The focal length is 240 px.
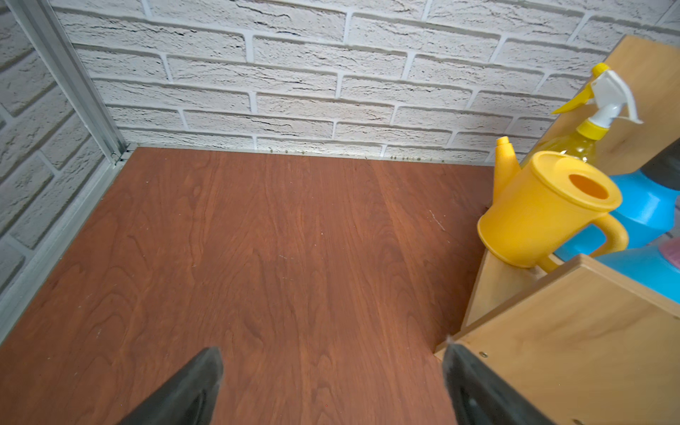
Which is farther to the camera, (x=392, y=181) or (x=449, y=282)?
(x=392, y=181)

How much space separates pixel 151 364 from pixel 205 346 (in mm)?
57

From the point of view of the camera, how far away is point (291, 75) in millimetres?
472

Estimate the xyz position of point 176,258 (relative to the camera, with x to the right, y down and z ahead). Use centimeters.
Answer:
(-23.7, 5.5, 35.7)

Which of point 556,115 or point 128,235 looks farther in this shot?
point 556,115

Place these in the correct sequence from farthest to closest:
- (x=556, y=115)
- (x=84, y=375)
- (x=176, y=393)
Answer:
(x=556, y=115), (x=84, y=375), (x=176, y=393)

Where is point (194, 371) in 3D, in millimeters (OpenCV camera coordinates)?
(-45, 46, 77)

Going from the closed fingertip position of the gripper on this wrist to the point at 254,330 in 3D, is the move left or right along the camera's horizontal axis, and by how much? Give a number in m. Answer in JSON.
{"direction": "left", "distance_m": 0.104}

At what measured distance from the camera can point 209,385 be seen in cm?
8.3

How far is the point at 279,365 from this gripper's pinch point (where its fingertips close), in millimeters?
236

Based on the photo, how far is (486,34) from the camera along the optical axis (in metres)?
0.452

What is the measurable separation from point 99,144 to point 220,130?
234 millimetres

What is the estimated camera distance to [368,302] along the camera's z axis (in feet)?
1.160

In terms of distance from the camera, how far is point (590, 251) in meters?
0.329

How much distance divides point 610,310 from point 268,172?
49.6 centimetres

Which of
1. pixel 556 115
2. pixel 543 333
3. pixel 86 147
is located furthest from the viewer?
pixel 556 115

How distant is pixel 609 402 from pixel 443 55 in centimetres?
52.3

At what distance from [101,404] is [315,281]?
10.27 inches

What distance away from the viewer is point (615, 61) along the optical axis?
32.5 cm

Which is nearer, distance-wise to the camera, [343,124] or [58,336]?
[58,336]

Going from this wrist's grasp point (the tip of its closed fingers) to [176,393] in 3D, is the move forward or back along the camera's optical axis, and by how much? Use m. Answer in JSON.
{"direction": "back", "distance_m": 0.027}

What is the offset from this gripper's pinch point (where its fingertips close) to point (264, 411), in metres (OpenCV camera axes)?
(-0.077, 0.147, 0.166)

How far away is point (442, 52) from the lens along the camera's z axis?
1.536 feet

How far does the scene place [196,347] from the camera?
29.0 centimetres

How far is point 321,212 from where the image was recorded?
0.452 m

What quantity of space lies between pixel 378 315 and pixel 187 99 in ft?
1.734

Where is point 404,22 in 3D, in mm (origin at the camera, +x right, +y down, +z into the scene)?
(125, -330, 426)
